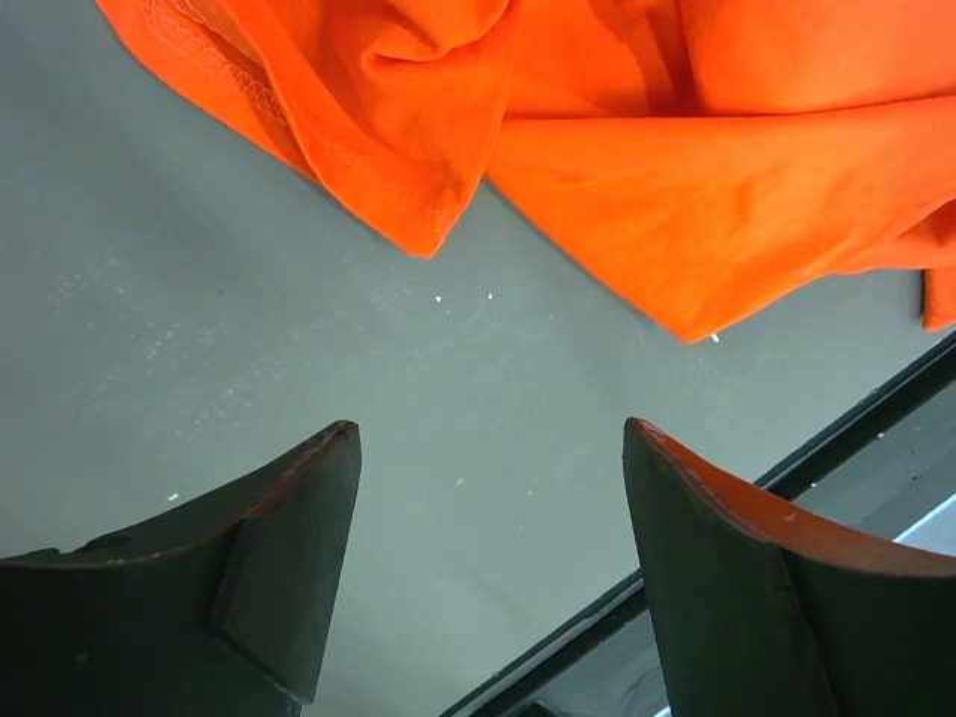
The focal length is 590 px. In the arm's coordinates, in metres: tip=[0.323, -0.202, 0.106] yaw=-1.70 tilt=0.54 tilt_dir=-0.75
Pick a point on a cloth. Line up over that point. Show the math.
Cloth: pixel (657, 165)
Where the gripper would land: (415, 315)
Offset right in the image ≈ 0.074 m
Offset up in the image ≈ 0.057 m
Image right, in the arm's axes = (cos(yaw), sin(yaw)) = (cos(-1.70), sin(-1.70)) = (-0.129, -0.992)
Image up, in the arm's axes = (-sin(yaw), cos(yaw)) = (0.992, -0.129)
Move = offset right * image right + offset up * image up = 0.074 * (-0.129, -0.992) + 0.057 * (0.992, -0.129) = (0.047, -0.081) m
New position = tip + move = (0.323, -0.202) + (0.047, -0.081) = (0.370, -0.283) m
Distance to move = sqrt(0.047^2 + (-0.081)^2) = 0.094 m
Lined up before the move (within 0.02 m)? 0.094 >= 0.02, so no
